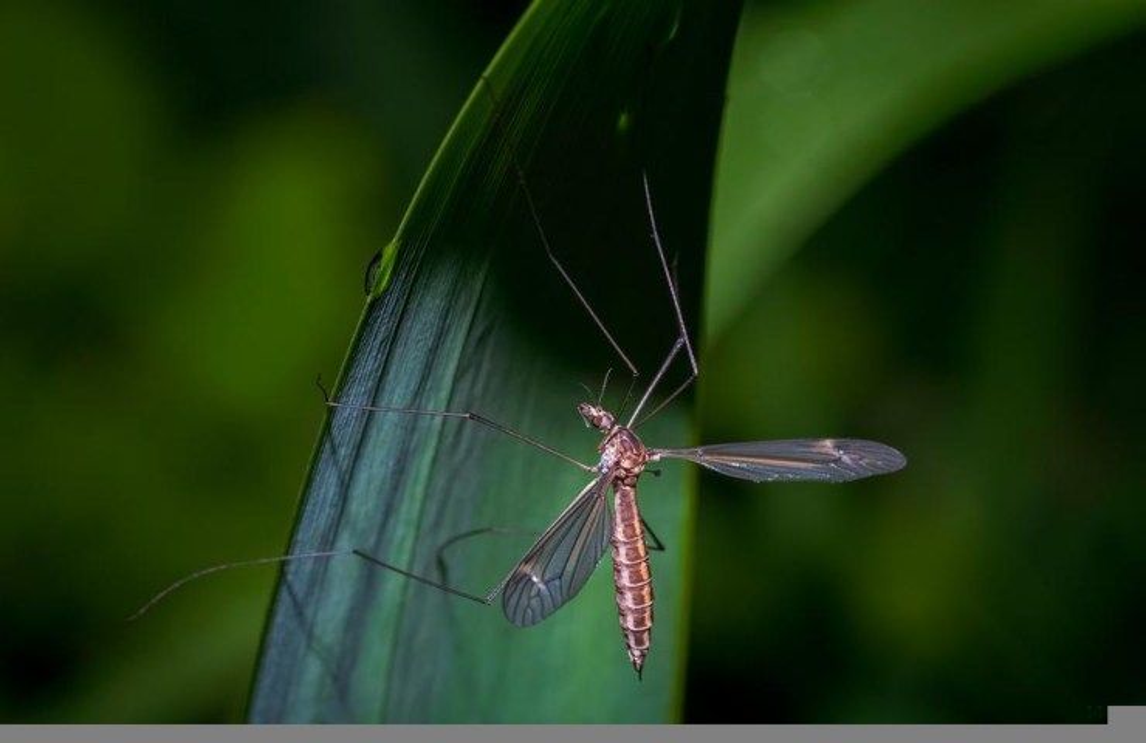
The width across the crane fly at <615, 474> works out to 4 cm.
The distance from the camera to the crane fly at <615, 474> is 12 cm.
